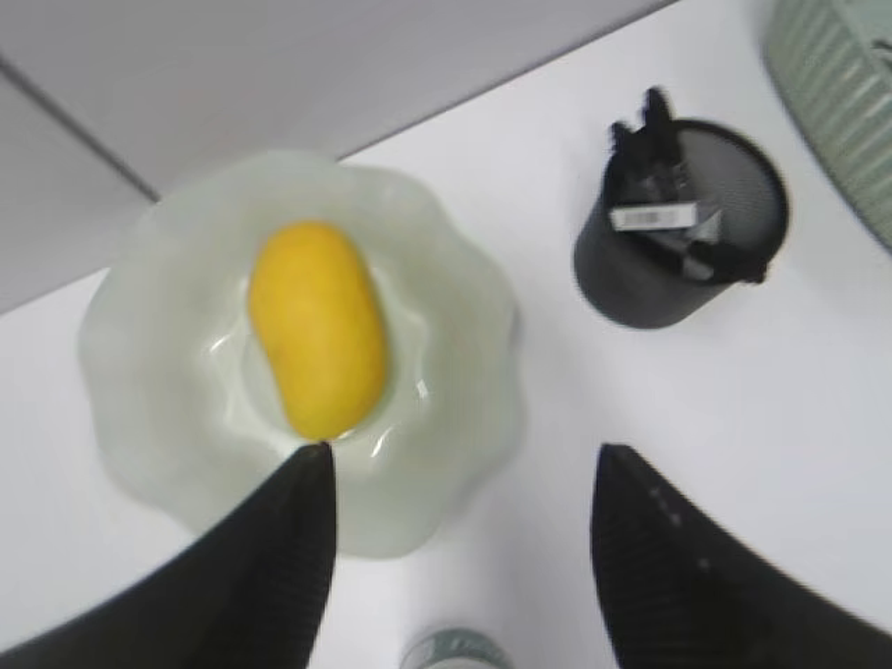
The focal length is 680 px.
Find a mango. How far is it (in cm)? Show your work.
Location: (314, 312)
Endpoints: (284, 228), (357, 423)
Span in pixels = √((357 - 284)² + (423 - 228)²) = 208 px
Actual span ≈ 10.8 cm
Distance = focal length · actual span / span in pixels = 680 · 10.8 / 208 = 35.3 cm
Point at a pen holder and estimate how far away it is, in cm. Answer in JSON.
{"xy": [643, 293], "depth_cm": 33.3}
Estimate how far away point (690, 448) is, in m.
0.374
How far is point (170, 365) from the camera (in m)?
0.364
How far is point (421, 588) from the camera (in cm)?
35.8
